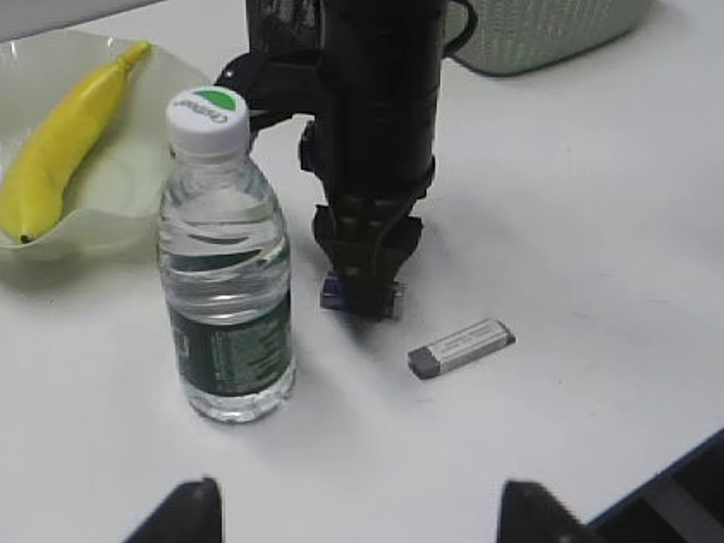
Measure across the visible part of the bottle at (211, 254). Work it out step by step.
Real size ≈ 5.5 cm
Endpoints: (158, 257), (287, 252)
Size in the image = √((287 - 158)² + (257 - 252)²) = 129 px
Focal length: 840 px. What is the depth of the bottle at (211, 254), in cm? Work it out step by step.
Depth = focal length · real size / size in the image = 840 · 5.5 / 129 = 35.8 cm
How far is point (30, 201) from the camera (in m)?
0.482
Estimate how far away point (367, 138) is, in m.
0.379
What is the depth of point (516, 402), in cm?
44.4
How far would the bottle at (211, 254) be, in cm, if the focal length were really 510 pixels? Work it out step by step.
Depth = focal length · real size / size in the image = 510 · 5.5 / 129 = 21.7 cm
